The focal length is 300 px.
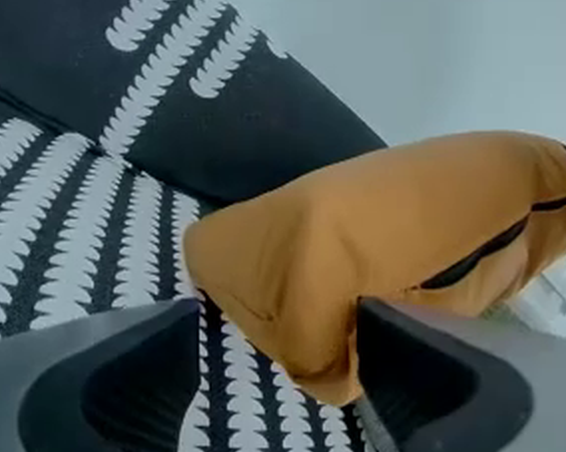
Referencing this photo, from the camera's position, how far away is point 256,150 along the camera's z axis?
0.501m

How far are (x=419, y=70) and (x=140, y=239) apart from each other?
0.672 meters

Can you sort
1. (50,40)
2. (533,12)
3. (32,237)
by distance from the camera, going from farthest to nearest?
(533,12), (50,40), (32,237)

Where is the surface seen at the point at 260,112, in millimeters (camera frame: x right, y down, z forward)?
(-39, -187, 468)

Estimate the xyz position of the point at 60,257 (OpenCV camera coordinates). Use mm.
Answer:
(-212, 40, 254)

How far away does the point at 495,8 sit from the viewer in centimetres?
52.8

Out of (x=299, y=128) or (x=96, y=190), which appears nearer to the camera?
(x=96, y=190)

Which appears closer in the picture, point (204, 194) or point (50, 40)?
point (50, 40)

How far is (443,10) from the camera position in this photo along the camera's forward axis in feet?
1.662

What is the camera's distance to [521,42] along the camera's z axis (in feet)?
2.043

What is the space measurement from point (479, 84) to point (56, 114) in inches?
38.36

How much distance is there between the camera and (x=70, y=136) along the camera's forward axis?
1.231 feet

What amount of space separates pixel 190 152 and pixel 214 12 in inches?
8.74

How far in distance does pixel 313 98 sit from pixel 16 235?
49.5cm

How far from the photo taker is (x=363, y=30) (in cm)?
50.0

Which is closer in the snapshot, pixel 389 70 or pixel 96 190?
pixel 96 190

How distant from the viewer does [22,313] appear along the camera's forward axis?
0.200m

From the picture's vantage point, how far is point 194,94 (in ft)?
1.327

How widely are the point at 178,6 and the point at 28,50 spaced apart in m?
0.220

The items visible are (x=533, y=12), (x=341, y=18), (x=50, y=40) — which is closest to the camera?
(x=50, y=40)

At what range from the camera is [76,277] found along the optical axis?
9.99 inches

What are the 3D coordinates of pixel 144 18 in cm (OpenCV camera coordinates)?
(-19.2, -27.3, 31.8)

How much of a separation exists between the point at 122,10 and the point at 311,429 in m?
0.558
